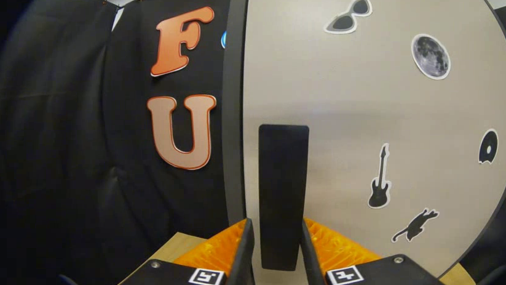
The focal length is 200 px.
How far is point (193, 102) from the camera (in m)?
0.54
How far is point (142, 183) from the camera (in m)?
0.62
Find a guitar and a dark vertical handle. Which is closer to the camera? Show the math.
Guitar: at (380, 185), depth ≈ 13.9 cm
Dark vertical handle: at (281, 138), depth ≈ 10.7 cm
Compare the depths: 10.7 < 13.9
Closer: dark vertical handle
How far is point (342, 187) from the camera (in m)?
0.14
